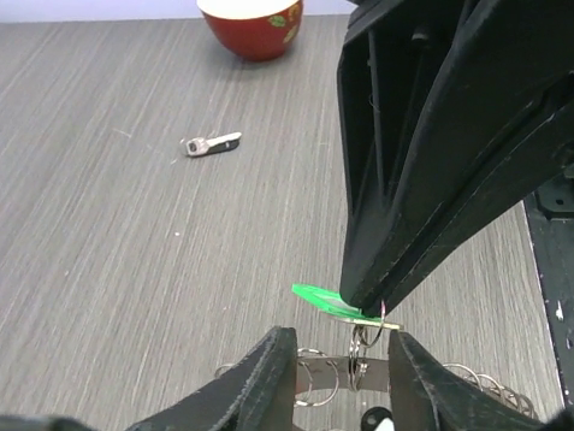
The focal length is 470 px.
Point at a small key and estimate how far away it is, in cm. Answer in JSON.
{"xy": [197, 147], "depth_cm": 45.1}
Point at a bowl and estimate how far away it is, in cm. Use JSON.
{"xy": [256, 23], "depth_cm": 47.9}
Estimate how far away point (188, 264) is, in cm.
37.4
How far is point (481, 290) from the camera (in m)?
0.345
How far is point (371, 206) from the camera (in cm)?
13.9
